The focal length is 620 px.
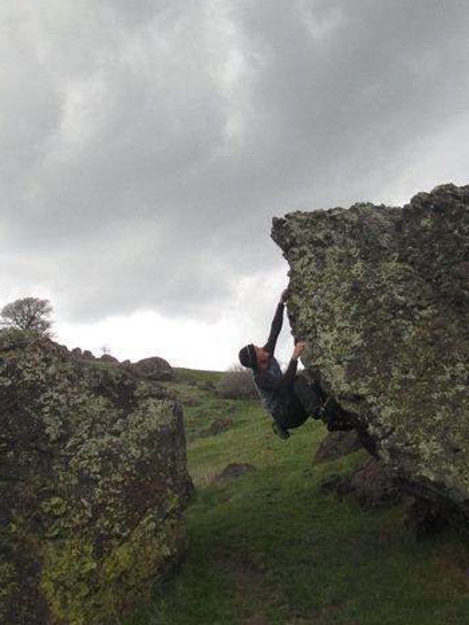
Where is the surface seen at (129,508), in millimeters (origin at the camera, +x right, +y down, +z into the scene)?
(-1937, 3618, 11304)

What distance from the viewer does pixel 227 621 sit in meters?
10.7

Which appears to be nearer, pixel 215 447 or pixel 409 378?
pixel 409 378

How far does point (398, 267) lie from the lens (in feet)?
40.4

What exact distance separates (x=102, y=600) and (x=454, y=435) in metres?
6.68

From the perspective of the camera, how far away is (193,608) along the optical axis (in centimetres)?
1112

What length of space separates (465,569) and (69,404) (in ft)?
25.6

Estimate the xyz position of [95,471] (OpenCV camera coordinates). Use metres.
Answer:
(-2.56, 2.93, 11.34)

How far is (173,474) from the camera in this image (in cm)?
1208

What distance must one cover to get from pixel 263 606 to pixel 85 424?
15.4ft

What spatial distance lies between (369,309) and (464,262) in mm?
2012

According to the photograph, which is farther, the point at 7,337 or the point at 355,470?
the point at 355,470

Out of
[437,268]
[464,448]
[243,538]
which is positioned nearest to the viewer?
[464,448]

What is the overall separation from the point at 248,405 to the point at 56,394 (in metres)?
41.0

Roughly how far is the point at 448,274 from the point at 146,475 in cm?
696

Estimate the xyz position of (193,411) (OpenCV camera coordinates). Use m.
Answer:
(-3.33, 8.03, 50.07)

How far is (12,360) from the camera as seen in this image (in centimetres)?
1189

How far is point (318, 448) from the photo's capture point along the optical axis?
21.2 m

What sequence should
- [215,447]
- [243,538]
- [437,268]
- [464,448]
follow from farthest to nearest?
[215,447]
[243,538]
[437,268]
[464,448]

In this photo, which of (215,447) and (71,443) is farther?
(215,447)

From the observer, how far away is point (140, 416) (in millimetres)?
12169

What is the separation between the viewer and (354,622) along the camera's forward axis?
10152 mm

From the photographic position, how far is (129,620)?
1064cm
